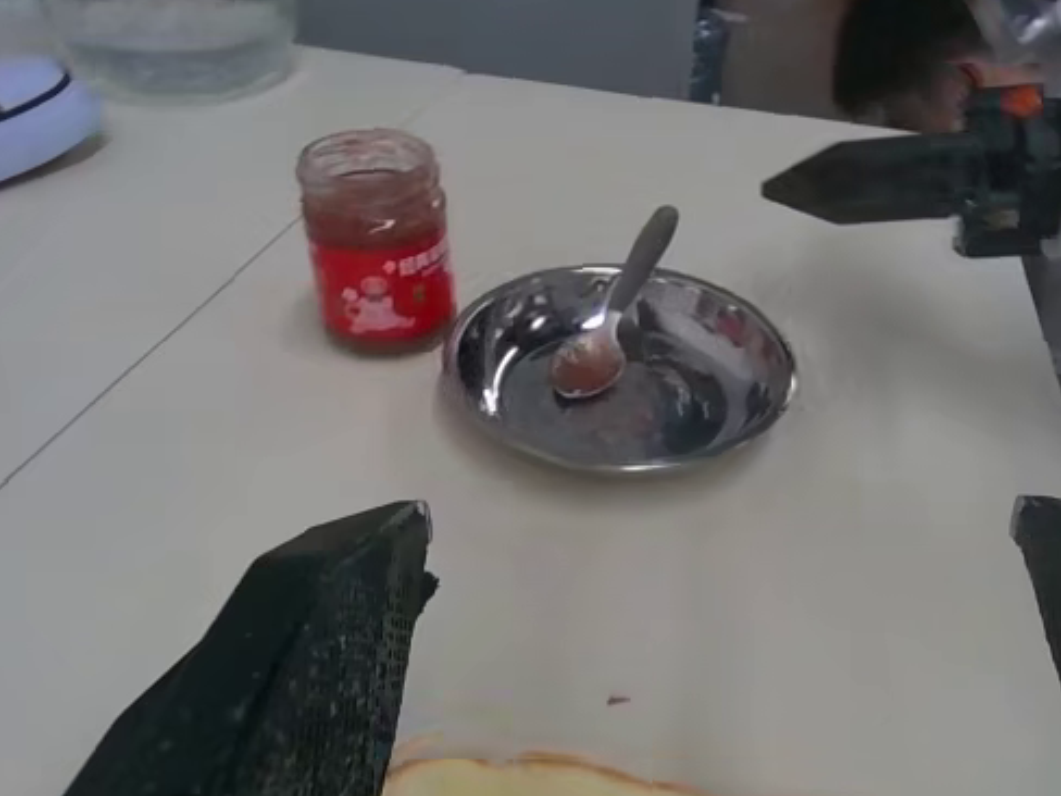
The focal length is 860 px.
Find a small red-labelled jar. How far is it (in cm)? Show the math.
Position in the image: (370, 183)
Endpoints: (364, 132), (392, 350)
Apparent size = √((392 - 364)² + (350 - 132)²) = 220 px
Real size ≈ 8.9 cm
Distance from the camera = focal length × real size / apparent size = 860 × 8.9 / 220 = 34.8 cm
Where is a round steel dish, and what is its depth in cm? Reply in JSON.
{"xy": [707, 381], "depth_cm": 36.4}
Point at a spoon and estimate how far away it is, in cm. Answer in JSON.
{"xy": [588, 364], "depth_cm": 35.9}
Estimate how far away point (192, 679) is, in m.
0.064
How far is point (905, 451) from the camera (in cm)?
34.3
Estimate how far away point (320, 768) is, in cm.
6.9
